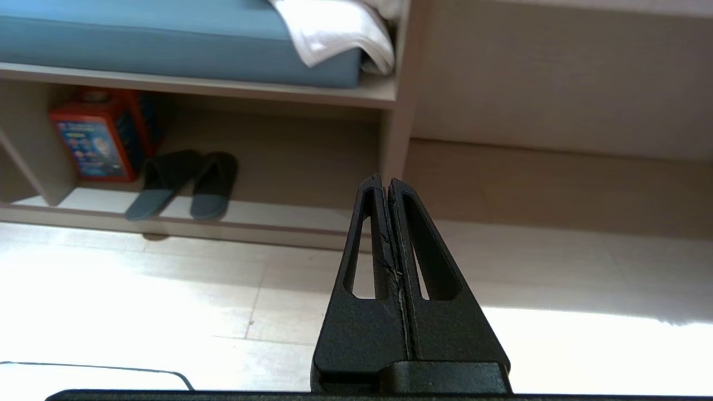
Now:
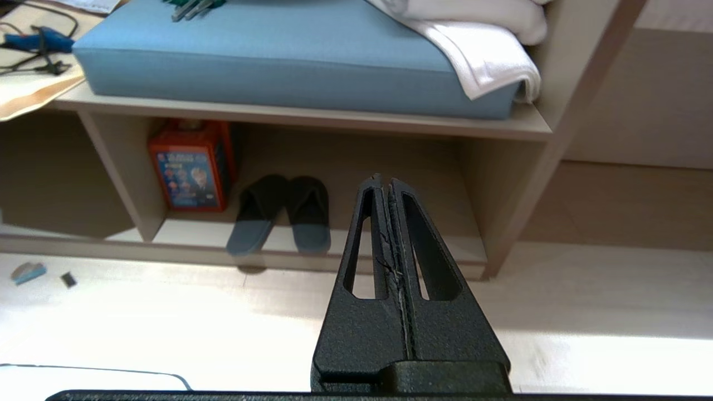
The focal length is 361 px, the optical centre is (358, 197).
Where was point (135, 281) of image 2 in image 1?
[41, 244]
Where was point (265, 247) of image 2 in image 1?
[163, 214]
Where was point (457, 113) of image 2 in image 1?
[305, 81]
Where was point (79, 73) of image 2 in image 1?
out of view
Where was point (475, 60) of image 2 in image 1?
[309, 29]
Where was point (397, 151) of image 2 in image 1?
[317, 130]
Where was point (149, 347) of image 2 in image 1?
[38, 302]
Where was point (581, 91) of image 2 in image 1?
[408, 57]
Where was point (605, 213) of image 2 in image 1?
[520, 195]
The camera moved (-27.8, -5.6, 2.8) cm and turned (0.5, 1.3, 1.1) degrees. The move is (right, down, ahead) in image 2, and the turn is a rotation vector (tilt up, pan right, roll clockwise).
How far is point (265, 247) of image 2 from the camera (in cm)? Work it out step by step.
In image 1: (163, 214)
Lens distortion: small
With the camera's turn undone = (163, 214) rotated by (-0.5, -1.3, -1.1) degrees = (153, 221)
Shift in x = 153 - 265 = -112 px
Pixels from centre = 153 - 358 = -205 px
Depth = (focal length * move right - pixels from centre * move ahead) / shift = (361 * (-27.8) - (-205) * 2.8) / (-112) = (-10035.8 - (-574)) / (-112) = -9461.8 / (-112) = 84.5 cm
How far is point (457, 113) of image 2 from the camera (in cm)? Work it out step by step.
In image 1: (305, 81)
Lens distortion: small
With the camera's turn undone = (305, 81) rotated by (-0.5, -1.3, -1.1) degrees = (295, 85)
Shift in x = 295 - 457 = -162 px
Pixels from centre = 295 - 358 = -63 px
Depth = (focal length * move right - pixels from centre * move ahead) / shift = (361 * (-27.8) - (-63) * 2.8) / (-162) = (-10035.8 - (-176.4)) / (-162) = -9859.4 / (-162) = 60.9 cm
